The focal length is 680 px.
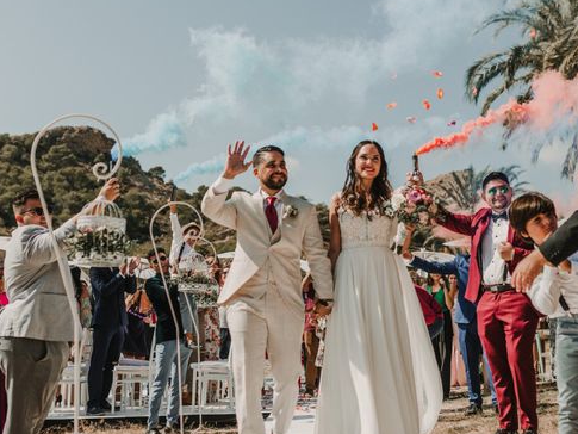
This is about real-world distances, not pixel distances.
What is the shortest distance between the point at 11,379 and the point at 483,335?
4.53 m

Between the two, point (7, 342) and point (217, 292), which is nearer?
point (7, 342)

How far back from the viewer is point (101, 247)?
4664 millimetres

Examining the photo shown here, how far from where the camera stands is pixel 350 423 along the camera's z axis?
5.22 m

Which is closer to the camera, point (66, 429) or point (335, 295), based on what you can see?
point (335, 295)

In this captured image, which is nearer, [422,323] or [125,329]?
[422,323]

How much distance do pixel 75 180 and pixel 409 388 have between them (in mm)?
51876

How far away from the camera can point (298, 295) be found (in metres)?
5.52

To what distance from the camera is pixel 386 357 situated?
5.25 metres

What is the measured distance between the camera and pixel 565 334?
4515 mm

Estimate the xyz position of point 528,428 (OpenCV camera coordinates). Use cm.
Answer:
(229, 203, 646)

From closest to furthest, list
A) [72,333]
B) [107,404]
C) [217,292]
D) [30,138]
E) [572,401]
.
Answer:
[572,401] → [72,333] → [217,292] → [107,404] → [30,138]

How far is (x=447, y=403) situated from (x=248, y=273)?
24.4 feet

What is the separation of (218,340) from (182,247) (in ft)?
18.8

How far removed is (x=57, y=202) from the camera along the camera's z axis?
159ft

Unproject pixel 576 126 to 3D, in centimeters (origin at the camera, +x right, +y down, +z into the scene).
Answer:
(1185, -371, 2774)

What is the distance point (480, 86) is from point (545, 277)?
25705 millimetres

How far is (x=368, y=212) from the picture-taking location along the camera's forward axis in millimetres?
5624

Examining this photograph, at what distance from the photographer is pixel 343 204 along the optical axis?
18.8ft

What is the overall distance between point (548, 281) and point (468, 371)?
5.35 m

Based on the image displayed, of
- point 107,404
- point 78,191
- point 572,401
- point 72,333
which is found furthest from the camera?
point 78,191

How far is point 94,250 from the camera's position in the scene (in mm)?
4651

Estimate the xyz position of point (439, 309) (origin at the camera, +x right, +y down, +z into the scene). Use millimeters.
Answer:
(2021, 1243, 9125)
